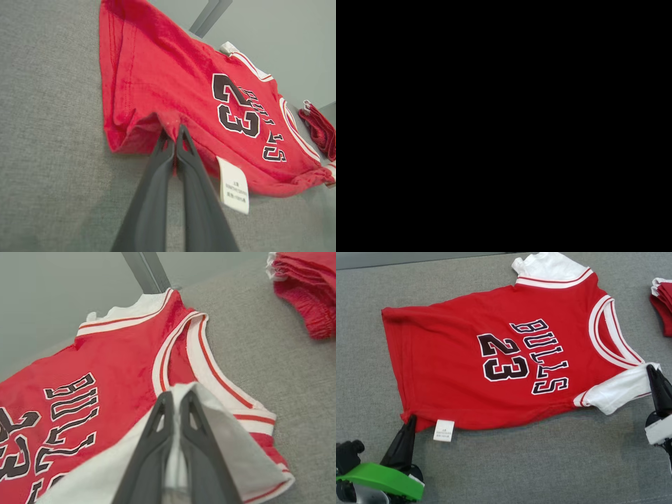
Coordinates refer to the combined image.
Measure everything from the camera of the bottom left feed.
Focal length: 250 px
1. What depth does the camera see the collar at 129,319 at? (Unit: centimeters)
33.9cm.
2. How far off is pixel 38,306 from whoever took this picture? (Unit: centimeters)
69.2cm.
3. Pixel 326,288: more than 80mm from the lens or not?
Yep.
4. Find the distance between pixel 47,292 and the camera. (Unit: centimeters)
66.3cm.
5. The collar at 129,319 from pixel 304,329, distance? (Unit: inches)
8.3in.
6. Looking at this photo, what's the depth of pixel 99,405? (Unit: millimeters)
254mm.
